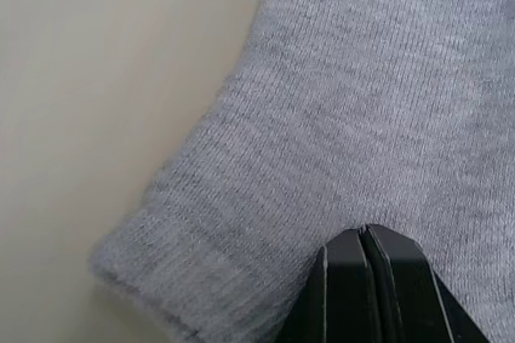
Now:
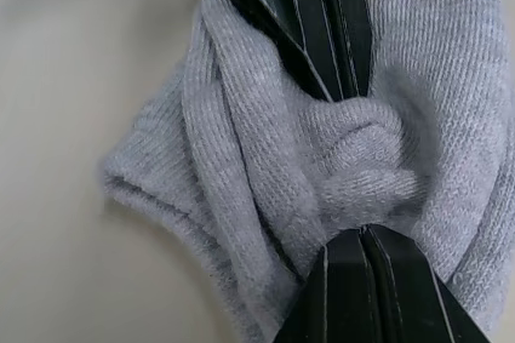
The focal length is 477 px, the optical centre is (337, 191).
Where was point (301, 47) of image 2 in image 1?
moved
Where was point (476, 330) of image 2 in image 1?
on the gripper
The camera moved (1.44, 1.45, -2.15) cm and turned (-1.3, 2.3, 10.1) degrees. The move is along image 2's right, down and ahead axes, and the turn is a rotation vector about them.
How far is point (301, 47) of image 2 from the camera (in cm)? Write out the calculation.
In image 1: it moved, so can't triangulate
Estimated depth: about 10.4 cm
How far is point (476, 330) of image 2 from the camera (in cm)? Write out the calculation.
In image 1: it moves with the camera, so can't triangulate
Estimated depth: about 6.6 cm
